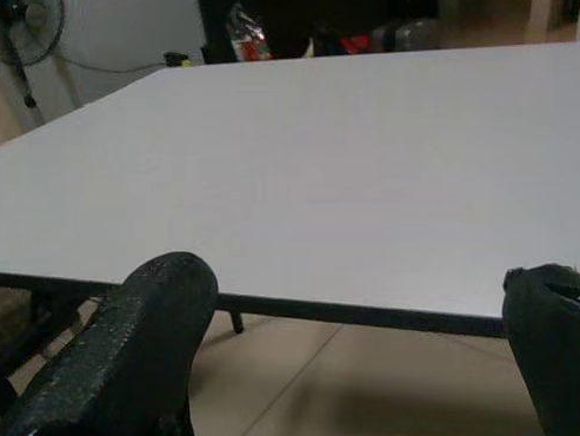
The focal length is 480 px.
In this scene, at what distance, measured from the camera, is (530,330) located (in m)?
0.09

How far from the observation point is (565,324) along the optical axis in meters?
0.07

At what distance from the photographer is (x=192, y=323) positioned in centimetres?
8.7

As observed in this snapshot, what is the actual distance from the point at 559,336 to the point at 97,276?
1.087 feet

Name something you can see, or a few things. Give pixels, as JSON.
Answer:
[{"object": "standing fan", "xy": [12, 14]}]

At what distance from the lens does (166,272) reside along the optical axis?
3.46 inches

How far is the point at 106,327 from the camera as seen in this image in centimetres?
7.2

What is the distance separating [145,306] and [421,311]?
0.21m

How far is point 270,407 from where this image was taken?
98.4 centimetres

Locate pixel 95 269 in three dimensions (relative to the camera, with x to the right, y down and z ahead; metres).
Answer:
(-0.142, 0.038, 0.359)

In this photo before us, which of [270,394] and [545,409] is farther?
[270,394]

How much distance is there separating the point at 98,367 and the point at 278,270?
255 millimetres

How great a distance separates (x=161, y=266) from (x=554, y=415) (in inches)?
2.90

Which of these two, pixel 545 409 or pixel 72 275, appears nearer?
pixel 545 409

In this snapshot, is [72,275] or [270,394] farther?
[270,394]

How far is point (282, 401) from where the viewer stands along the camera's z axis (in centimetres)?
99.2

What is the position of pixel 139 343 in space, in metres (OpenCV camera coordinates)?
(-0.021, 0.018, 0.069)

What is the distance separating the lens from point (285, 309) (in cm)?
30.2
